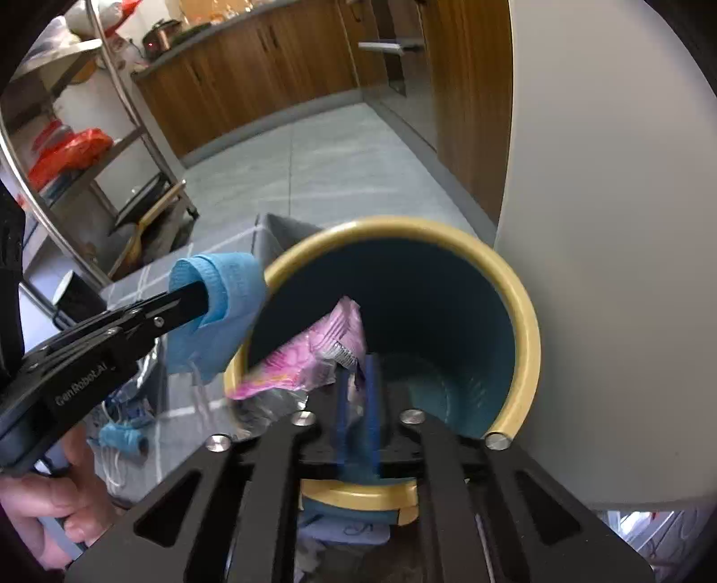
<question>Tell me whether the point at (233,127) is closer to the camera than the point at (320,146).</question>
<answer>no</answer>
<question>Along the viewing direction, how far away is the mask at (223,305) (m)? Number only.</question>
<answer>0.122</answer>
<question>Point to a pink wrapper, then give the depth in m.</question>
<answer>(313,350), 0.120 m</answer>
